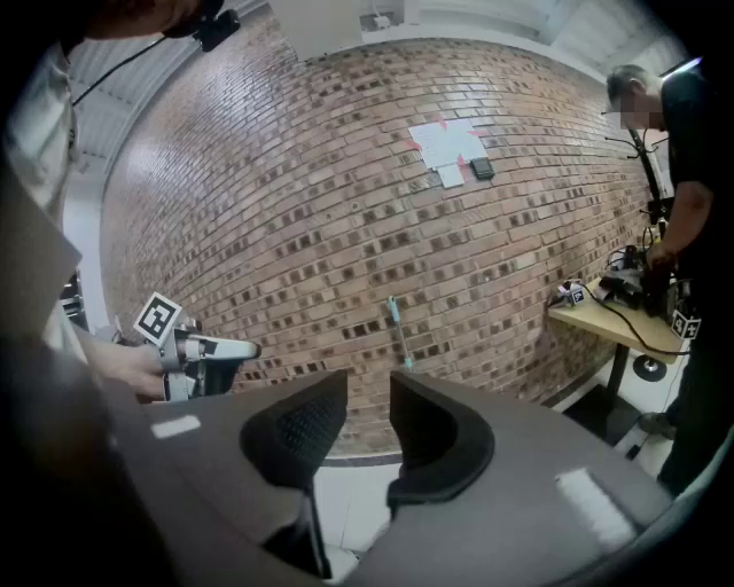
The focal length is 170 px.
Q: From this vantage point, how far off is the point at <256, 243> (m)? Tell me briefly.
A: Relative to the camera, the point at <256, 243> sits at a depth of 0.709 m.
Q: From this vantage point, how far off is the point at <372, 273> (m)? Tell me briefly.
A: Relative to the camera, the point at <372, 273> sits at a depth of 0.673 m.
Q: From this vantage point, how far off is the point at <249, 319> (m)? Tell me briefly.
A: Relative to the camera, the point at <249, 319> sits at a depth of 0.771 m.
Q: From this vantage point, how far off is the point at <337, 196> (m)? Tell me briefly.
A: Relative to the camera, the point at <337, 196> sits at a depth of 0.643 m.
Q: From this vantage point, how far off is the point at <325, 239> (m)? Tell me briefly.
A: Relative to the camera, the point at <325, 239> sits at a depth of 0.673 m.
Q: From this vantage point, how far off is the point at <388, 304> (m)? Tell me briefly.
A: Relative to the camera, the point at <388, 304> sits at a depth of 0.683 m.
